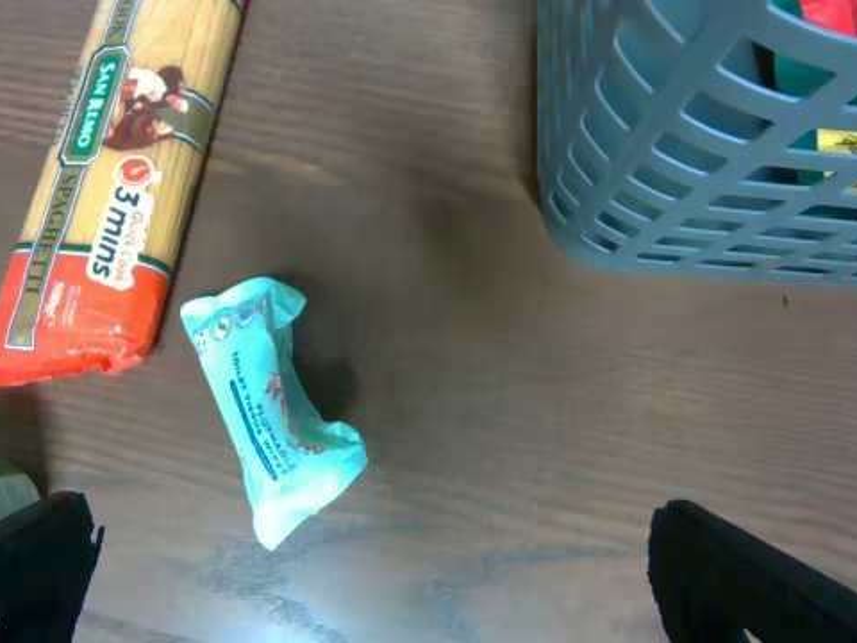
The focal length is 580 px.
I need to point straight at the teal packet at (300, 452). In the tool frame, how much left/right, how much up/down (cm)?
Left 2.9 cm / down 8.6 cm
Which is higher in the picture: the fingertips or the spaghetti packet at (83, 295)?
The spaghetti packet at (83, 295)
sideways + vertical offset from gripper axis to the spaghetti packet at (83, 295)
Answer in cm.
Left 14.5 cm / down 4.4 cm
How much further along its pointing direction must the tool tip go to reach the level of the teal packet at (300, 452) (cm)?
Around 12.6 cm
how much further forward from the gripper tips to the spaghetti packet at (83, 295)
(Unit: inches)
Around 7.8 in
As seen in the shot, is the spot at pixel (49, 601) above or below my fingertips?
Below
